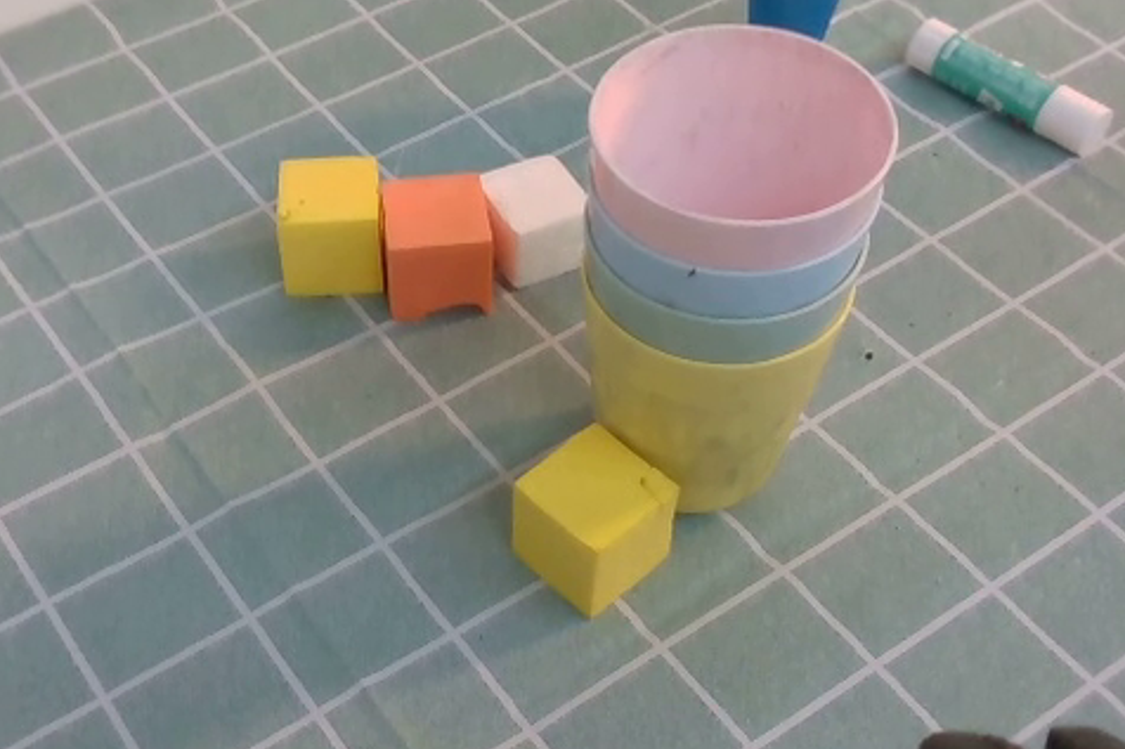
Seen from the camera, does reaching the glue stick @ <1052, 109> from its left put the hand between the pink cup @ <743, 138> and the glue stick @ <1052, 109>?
yes
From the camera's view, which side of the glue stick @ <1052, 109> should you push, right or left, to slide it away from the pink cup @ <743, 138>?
left
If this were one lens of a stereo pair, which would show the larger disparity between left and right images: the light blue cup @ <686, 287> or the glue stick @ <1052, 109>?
the light blue cup
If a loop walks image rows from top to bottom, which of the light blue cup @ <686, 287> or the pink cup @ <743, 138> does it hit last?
the light blue cup
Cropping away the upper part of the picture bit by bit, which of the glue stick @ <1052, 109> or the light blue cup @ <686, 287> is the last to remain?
the light blue cup
